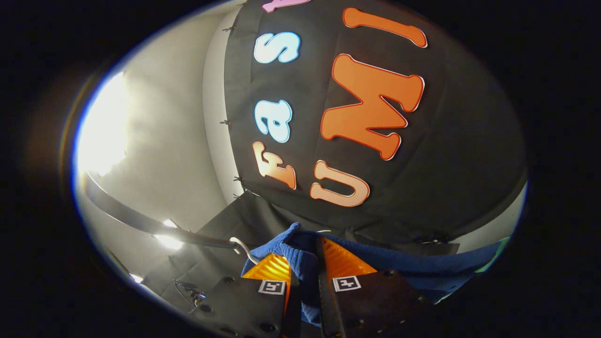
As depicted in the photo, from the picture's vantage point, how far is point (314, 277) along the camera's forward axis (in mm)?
76

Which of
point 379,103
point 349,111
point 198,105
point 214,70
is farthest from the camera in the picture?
point 198,105

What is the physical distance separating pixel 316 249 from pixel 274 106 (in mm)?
665

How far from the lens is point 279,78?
512 millimetres

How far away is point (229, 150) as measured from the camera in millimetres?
1085

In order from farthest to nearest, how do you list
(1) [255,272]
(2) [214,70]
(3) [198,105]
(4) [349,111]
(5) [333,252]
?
(3) [198,105]
(2) [214,70]
(4) [349,111]
(5) [333,252]
(1) [255,272]

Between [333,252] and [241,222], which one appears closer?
[333,252]

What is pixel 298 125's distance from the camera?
2.010 ft

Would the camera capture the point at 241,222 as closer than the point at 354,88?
No

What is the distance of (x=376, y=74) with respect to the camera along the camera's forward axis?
1.083 ft

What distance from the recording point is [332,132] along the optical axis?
0.550 metres

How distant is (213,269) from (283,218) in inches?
26.43

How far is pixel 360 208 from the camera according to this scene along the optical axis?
30.62 inches

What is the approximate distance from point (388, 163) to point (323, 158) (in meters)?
0.279

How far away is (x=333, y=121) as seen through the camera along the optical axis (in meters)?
0.519

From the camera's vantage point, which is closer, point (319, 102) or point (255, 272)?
point (255, 272)

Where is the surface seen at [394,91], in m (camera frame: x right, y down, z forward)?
(0.288, -0.285, 0.338)

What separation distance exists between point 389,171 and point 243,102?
81.1 cm

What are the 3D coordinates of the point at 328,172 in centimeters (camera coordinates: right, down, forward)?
(12.6, -0.1, 69.1)

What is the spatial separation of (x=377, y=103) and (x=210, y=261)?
4.034 ft

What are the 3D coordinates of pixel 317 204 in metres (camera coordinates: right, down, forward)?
(0.096, 0.221, 0.906)

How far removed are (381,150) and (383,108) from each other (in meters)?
0.176

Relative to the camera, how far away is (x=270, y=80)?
1.762ft
